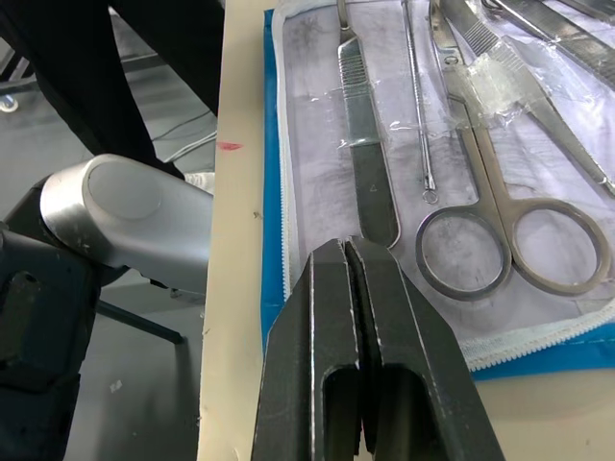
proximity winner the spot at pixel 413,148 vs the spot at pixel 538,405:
the spot at pixel 538,405
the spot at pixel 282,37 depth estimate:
0.161 metres
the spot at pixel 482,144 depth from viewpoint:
0.117 metres
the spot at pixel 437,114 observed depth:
0.125 metres
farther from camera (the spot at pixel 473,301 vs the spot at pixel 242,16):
the spot at pixel 242,16
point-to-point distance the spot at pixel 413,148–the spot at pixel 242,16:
0.123 metres
